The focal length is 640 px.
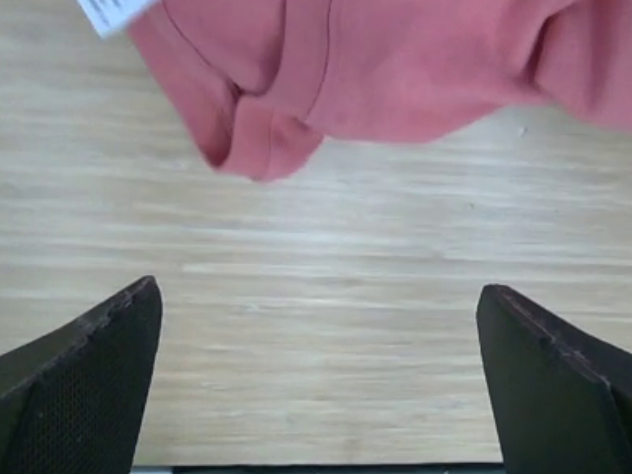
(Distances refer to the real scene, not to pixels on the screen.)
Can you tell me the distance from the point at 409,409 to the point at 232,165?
17.2cm

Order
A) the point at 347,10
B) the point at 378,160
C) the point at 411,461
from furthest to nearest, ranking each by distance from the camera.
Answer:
the point at 411,461 → the point at 378,160 → the point at 347,10

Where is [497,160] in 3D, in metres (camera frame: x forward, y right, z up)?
(0.300, 0.086, 0.036)

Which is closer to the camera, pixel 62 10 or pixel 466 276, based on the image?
pixel 62 10

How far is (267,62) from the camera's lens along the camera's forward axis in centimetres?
24.8

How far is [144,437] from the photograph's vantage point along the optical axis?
1.127 feet

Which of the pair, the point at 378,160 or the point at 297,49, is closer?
the point at 297,49

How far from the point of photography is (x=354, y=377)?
34.0 centimetres

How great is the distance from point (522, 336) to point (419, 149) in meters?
0.19

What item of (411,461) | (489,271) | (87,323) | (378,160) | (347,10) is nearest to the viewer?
(87,323)

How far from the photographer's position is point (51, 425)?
90 millimetres

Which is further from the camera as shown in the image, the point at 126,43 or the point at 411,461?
the point at 411,461

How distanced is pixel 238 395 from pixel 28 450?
0.26 m

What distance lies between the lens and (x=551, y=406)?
101 millimetres

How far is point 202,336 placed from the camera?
1.060ft

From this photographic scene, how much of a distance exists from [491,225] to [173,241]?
0.504 ft

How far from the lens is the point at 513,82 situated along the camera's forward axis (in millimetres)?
268

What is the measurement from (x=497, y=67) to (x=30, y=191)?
0.21 metres

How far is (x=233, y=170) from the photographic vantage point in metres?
0.28

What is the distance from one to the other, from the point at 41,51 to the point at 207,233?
105mm

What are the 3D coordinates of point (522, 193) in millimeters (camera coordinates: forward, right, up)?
(308, 101, 22)

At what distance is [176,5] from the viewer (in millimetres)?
238

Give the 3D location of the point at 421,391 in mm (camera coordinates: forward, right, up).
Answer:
(348, 57, -84)
